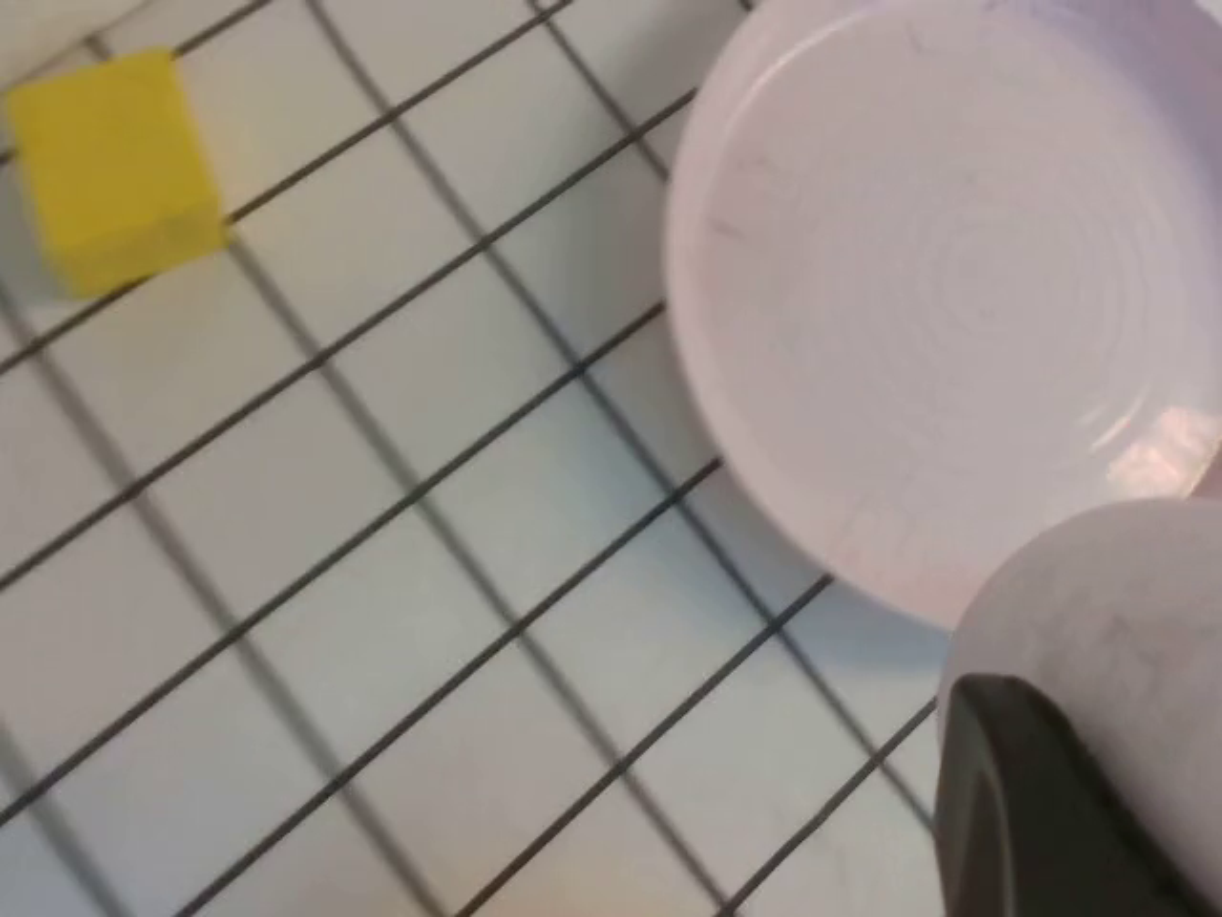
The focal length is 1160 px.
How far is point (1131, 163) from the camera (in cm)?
35.5
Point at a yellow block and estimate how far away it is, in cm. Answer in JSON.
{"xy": [113, 170], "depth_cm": 29.1}
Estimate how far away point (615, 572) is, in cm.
32.4
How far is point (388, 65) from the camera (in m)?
0.345
